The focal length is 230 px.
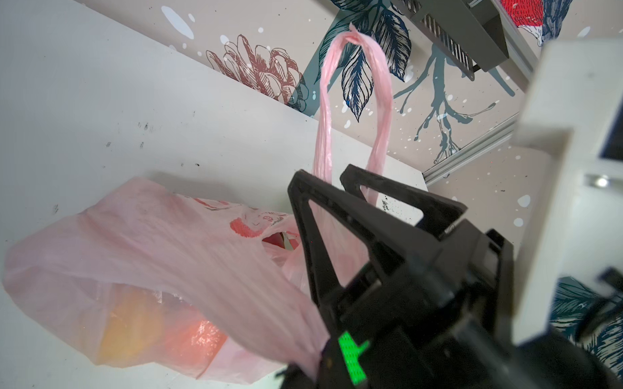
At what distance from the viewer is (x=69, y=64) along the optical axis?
361mm

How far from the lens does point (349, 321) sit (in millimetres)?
90

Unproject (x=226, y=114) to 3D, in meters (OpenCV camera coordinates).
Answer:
(-0.186, -0.164, 0.493)

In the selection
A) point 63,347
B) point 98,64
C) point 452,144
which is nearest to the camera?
point 63,347

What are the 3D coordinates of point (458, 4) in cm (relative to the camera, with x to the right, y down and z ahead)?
(21.5, -26.0, 32.1)

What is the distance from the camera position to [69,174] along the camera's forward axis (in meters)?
0.302

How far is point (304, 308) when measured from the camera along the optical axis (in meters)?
0.095

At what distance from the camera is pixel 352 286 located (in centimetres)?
10.0

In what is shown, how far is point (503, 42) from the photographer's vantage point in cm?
40.3

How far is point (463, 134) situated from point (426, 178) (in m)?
0.208

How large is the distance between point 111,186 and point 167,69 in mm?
265

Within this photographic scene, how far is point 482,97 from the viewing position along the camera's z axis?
2.159ft

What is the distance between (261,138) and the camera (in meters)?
0.517

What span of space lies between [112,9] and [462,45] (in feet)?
2.154

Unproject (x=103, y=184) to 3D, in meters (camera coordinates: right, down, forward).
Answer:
(-0.289, -0.013, 0.317)

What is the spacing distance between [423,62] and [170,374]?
0.751 metres

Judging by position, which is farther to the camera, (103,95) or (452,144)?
(452,144)

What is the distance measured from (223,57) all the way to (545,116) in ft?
1.994

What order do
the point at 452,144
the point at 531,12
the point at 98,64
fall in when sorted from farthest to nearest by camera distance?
the point at 452,144, the point at 531,12, the point at 98,64

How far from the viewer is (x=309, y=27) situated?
1.621 feet

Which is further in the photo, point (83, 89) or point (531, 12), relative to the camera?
point (531, 12)
